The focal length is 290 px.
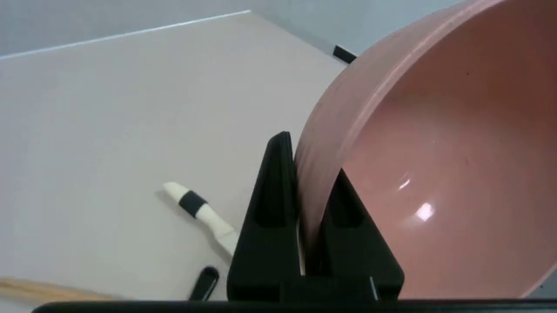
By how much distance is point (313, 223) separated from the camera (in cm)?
7.8

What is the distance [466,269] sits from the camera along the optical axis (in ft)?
0.485

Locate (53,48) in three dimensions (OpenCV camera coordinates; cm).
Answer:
(-40.4, -20.5, 51.3)

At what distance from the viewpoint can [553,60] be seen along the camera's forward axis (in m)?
0.116

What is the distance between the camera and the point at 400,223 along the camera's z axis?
0.508 feet

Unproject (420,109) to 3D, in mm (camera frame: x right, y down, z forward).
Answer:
(73, -26, 143)

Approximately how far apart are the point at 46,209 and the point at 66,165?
0.069 m

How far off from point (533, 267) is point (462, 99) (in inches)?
3.51

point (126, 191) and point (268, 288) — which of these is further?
point (126, 191)

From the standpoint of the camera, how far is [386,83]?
71 mm

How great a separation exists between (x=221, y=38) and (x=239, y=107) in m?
0.274

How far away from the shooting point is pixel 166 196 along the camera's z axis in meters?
0.352

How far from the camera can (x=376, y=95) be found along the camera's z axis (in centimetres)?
7.1

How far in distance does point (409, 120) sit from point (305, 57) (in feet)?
1.987

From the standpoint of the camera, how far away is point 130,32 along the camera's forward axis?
599mm

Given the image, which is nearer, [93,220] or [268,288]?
[268,288]

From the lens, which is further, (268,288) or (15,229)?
(15,229)
